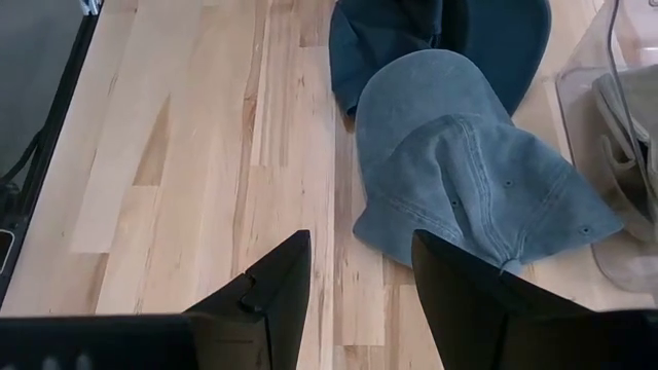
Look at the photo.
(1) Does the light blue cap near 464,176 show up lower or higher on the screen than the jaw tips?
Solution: The light blue cap near 464,176 is higher in the 2D image.
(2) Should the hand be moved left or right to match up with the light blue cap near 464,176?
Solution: Right, judging by the image.
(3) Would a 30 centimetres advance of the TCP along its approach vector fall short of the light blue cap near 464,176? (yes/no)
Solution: no
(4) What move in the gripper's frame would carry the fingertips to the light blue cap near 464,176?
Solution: It's 9.5 centimetres right, 3.2 centimetres down and 16.1 centimetres forward in the gripper's frame.
